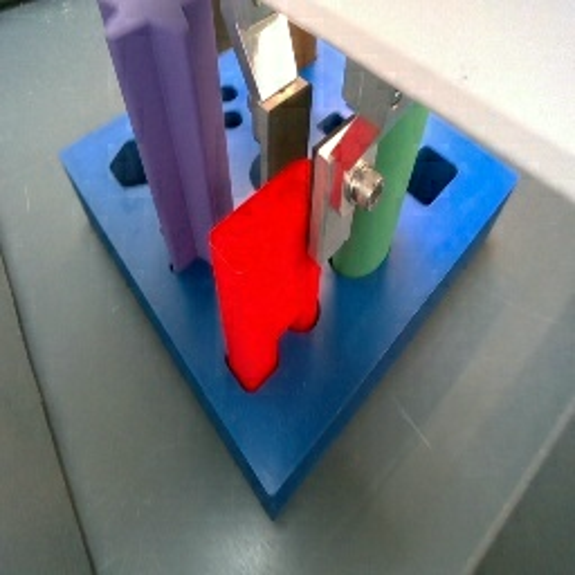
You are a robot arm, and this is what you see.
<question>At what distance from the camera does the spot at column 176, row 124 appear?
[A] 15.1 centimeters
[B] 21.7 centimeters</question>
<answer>[A] 15.1 centimeters</answer>
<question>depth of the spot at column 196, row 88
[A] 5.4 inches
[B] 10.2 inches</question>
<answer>[A] 5.4 inches</answer>
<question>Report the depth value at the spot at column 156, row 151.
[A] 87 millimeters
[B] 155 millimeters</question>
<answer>[B] 155 millimeters</answer>
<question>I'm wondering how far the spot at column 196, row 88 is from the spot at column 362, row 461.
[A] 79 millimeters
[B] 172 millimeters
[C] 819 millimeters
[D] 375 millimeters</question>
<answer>[B] 172 millimeters</answer>
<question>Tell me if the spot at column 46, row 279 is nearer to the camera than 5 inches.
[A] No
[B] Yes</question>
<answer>[A] No</answer>
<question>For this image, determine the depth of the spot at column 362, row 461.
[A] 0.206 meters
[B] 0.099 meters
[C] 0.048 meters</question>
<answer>[A] 0.206 meters</answer>
